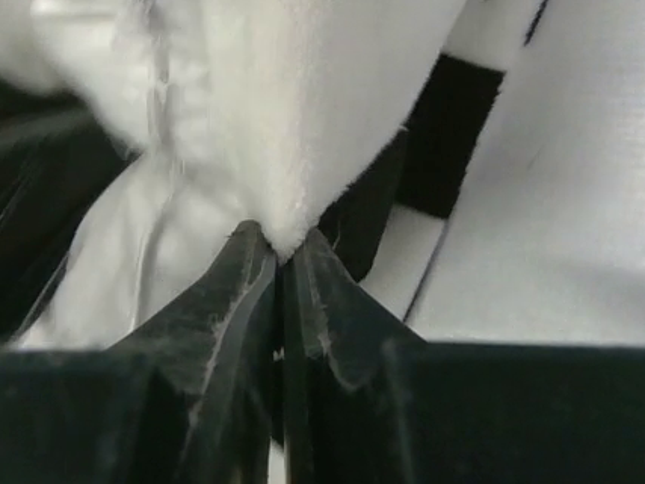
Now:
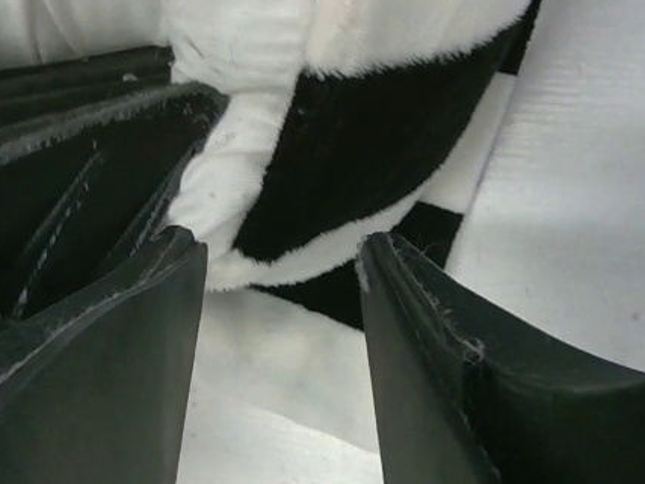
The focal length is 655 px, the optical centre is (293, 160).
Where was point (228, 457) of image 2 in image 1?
out of view
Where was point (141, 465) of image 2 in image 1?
on the gripper
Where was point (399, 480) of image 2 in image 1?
on the gripper
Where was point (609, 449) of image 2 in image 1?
on the gripper
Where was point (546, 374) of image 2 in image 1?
on the gripper
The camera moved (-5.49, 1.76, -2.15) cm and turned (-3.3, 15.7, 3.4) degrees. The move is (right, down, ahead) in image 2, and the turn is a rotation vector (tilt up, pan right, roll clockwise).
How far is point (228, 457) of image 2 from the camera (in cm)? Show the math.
Match in image 1: out of view, so can't triangulate
Depth by eye ≈ 29.0 cm
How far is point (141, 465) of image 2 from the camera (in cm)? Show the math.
Match in image 1: it moves with the camera, so can't triangulate
Depth by eye ≈ 9.3 cm
